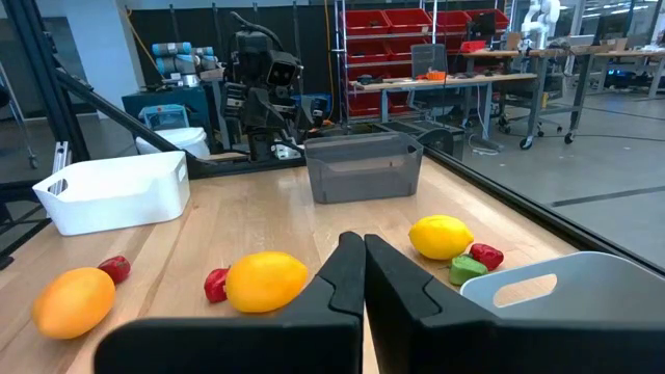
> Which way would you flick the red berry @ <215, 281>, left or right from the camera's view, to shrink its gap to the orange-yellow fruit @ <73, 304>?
left
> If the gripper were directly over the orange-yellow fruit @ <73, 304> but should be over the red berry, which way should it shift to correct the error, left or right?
right
